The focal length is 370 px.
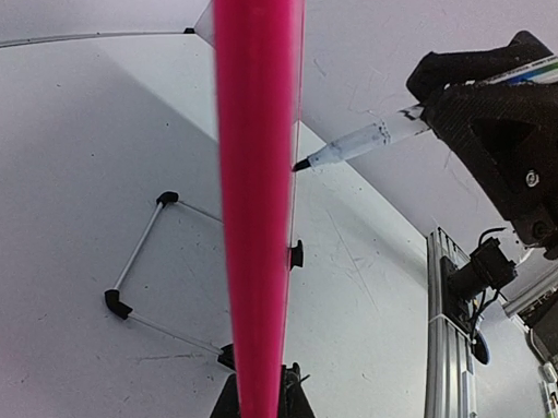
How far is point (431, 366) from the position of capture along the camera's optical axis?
46.7cm

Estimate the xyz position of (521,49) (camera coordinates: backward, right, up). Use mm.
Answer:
(-124, 103, 66)

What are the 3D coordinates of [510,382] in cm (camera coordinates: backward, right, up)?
(-58.6, 46.0, -34.5)

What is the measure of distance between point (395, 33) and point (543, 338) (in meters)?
0.937

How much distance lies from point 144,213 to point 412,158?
60.2 cm

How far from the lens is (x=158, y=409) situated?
23.5 centimetres

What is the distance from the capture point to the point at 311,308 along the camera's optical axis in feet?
1.326

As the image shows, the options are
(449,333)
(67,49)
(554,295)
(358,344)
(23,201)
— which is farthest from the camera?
(554,295)

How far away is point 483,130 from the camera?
0.127m

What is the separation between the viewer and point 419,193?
0.795m

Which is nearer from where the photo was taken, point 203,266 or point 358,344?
point 203,266

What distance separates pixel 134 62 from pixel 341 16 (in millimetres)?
427

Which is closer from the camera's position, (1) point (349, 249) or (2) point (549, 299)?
(1) point (349, 249)

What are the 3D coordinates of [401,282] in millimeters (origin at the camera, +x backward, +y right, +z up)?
(-575, 198, -119)

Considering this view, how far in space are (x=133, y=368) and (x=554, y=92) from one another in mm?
298

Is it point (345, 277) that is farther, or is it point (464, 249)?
point (464, 249)

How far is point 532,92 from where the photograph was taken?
10.5 cm

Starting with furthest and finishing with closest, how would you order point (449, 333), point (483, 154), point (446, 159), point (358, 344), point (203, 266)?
point (446, 159) > point (449, 333) > point (358, 344) > point (203, 266) > point (483, 154)

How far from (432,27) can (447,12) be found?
0.148 ft

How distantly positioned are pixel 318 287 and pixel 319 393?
138 millimetres

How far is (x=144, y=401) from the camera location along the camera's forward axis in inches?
9.16

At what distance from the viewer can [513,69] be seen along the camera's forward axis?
116 mm

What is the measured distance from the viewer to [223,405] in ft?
0.242
